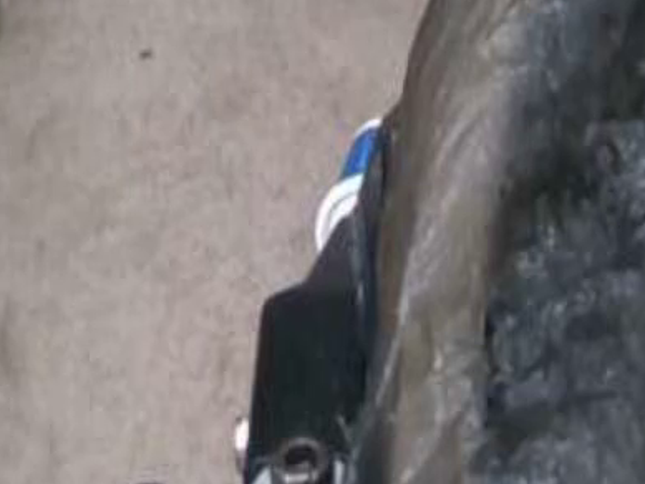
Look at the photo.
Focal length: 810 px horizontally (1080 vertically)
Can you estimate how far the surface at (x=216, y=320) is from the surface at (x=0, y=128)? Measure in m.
0.29 metres.
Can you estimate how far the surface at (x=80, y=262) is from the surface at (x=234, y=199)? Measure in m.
0.14 metres.
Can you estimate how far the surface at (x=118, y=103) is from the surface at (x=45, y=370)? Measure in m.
0.25 metres.
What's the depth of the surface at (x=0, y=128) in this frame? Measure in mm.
790 millimetres.
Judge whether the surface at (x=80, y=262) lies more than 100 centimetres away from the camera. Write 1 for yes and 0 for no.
0
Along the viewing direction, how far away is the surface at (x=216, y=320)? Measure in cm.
67 centimetres.
